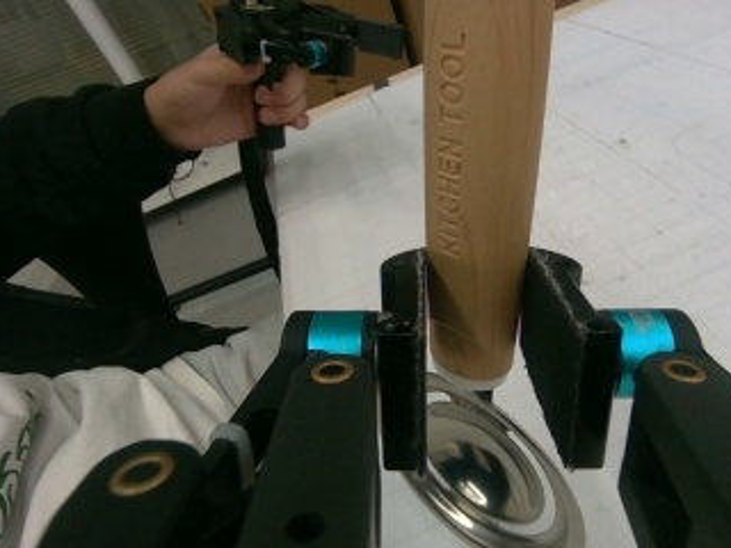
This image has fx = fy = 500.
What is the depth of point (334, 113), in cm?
57.3
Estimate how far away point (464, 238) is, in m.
0.09
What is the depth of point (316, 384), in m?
0.06
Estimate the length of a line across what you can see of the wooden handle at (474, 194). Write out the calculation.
True size ≈ 2.0 cm
Opposite edges: (426, 194), (533, 194)
Size in the image = 533 - 426 = 107 px
